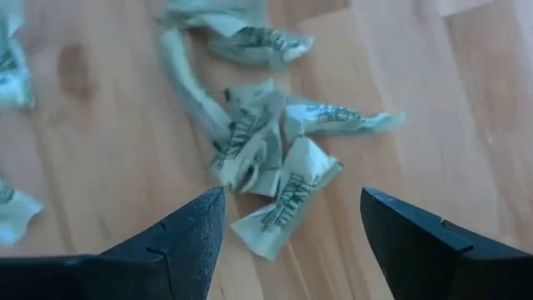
Input: Does the green-and-white packet @ [265, 228] appear on the left or right relative to the tool tip? Tell me briefly.
Output: My answer: left.
Input: Along the approach axis only, how far from the fingertips to the green-and-white packet @ [265, 228]? [cm] Tell me briefly.
Output: 1.4 cm more.
